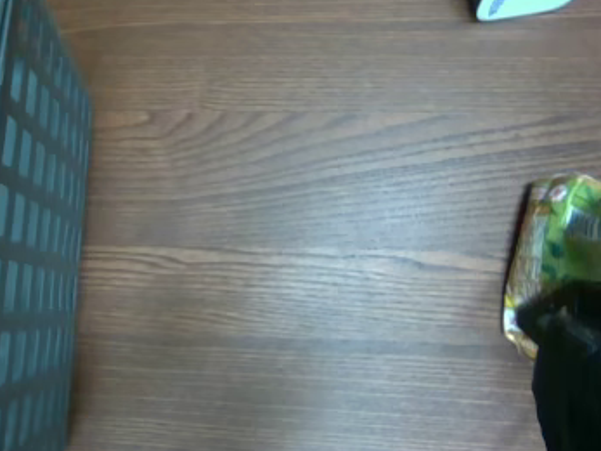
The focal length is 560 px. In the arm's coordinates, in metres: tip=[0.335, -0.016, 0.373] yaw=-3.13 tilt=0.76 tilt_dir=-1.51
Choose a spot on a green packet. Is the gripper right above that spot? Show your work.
Green packet: at (567, 240)
Where the gripper would land: (251, 329)
Gap right in the image ~ 0.239 m
Gap up in the image ~ 0.064 m
Image right, in the arm's axes = (cos(yaw), sin(yaw)) = (cos(-3.13), sin(-3.13)) = (-1.000, -0.012)
Image up, in the arm's axes = (-sin(yaw), cos(yaw)) = (0.012, -1.000)
Move = gap right * image right + gap up * image up = 0.239 * (-1.000, -0.012) + 0.064 * (0.012, -1.000) = (-0.238, -0.067) m
Goal = tip + move = (0.335, -0.016) + (-0.238, -0.067) = (0.097, -0.083) m
Length of the move = sqrt((-0.238)**2 + (-0.067)**2) = 0.247 m
Lined up (within 0.02 m)? 0.247 >= 0.02, so no
